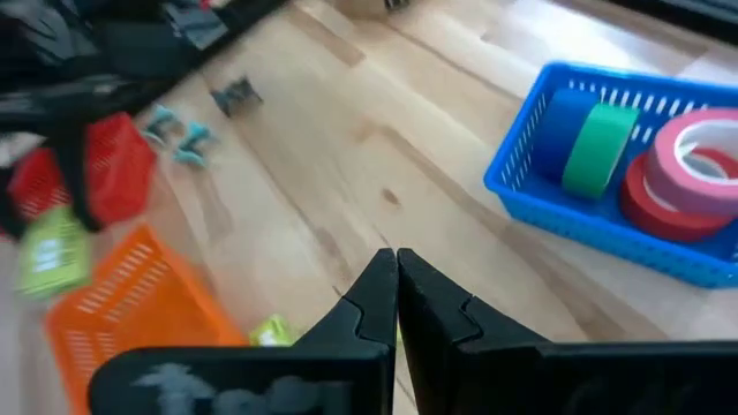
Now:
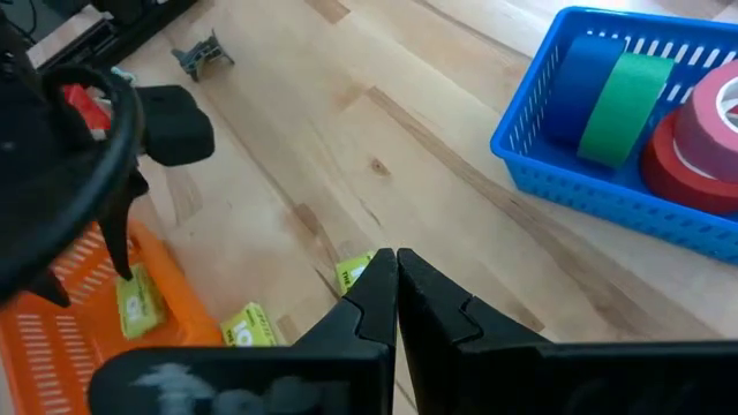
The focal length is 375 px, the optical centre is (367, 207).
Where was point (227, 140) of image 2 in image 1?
[258, 173]
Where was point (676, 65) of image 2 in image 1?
[643, 113]
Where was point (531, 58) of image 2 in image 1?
[521, 104]
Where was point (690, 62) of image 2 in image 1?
[657, 111]
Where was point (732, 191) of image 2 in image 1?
[692, 222]
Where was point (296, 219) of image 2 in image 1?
[317, 242]
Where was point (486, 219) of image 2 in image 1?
[483, 244]
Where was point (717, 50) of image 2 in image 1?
[678, 101]
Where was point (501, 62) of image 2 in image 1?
[500, 106]
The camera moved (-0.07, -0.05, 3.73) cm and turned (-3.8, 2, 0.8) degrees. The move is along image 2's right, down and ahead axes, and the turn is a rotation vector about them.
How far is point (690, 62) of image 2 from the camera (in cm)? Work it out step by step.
In image 1: (657, 111)
Lens distortion: small
Corrected for the turn = (657, 111) rotated by (3.8, -2, -0.8) degrees = (640, 83)
Disparity in x = 640 - 690 = -50 px
Pixels from centre = 640 - 367 = 273 px
Depth = (focal length · move right - pixels from centre · move ahead) / disparity = (375 · (-0.07) - 273 · 3.73) / (-50) = (-26.25 - 1018.29) / (-50) = -1044.54 / (-50) = 20.9 cm
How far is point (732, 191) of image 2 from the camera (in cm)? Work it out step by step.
In image 1: (692, 222)
Lens distortion: small
Corrected for the turn = (692, 222) rotated by (3.8, -2, -0.8) degrees = (670, 193)
Disparity in x = 670 - 732 = -62 px
Pixels from centre = 670 - 367 = 303 px
Depth = (focal length · move right - pixels from centre · move ahead) / disparity = (375 · (-0.07) - 303 · 3.73) / (-62) = (-26.25 - 1130.19) / (-62) = -1156.44 / (-62) = 18.7 cm
